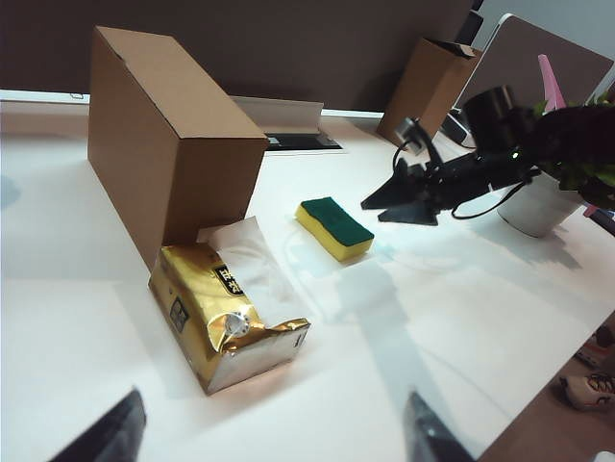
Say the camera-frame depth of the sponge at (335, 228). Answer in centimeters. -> about 62.0 cm
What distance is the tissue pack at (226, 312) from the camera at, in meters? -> about 0.380 m
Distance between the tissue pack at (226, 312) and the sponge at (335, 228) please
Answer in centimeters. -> about 27.2 cm
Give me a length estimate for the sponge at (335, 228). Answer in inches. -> about 4.5 in
